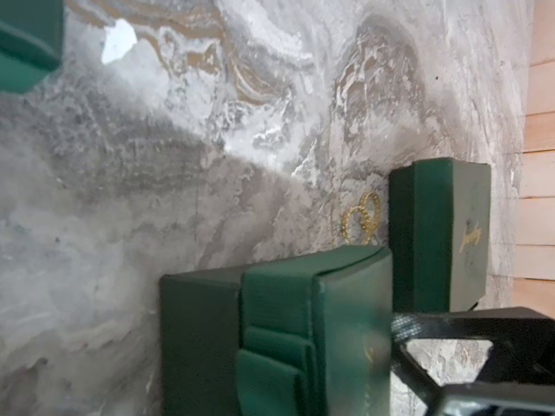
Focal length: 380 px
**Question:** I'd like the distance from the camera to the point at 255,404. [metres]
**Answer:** 0.083 m

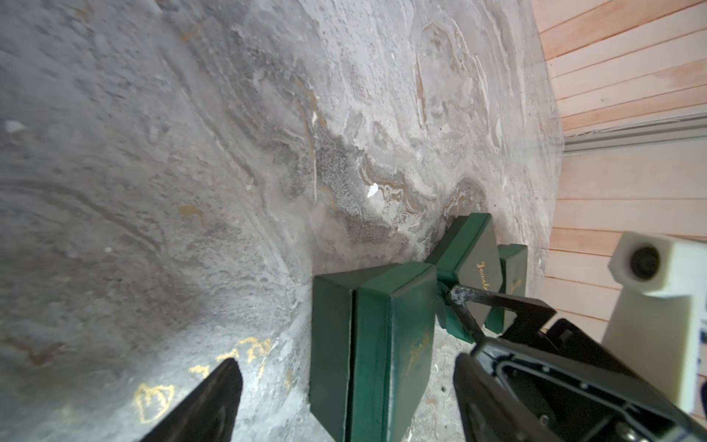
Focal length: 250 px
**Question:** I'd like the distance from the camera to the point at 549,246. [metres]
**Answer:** 0.622 m

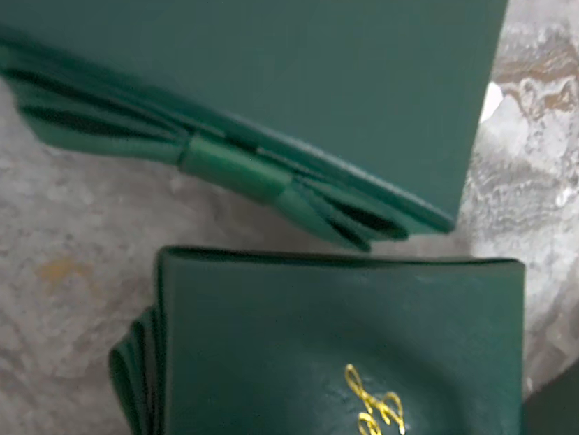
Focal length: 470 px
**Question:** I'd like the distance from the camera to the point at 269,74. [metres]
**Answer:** 0.072 m

